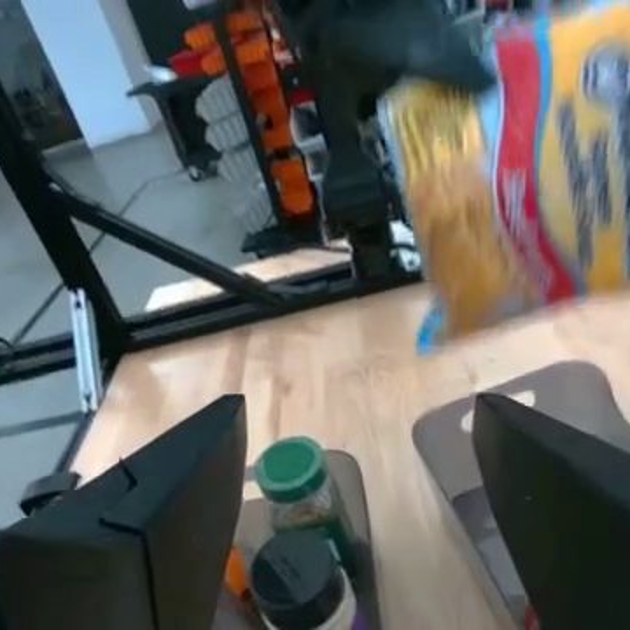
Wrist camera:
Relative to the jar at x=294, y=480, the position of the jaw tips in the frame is higher.
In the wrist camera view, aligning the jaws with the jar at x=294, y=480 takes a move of 1.6cm left and 15.2cm down.
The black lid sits 20.3cm from the gripper's fingertips.
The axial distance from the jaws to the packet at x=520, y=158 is 13.7cm.
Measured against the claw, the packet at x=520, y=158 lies right.
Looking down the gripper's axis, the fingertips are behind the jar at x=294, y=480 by 18.4cm.
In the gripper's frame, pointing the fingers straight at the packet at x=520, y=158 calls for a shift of 7.6cm right and 3.6cm up.
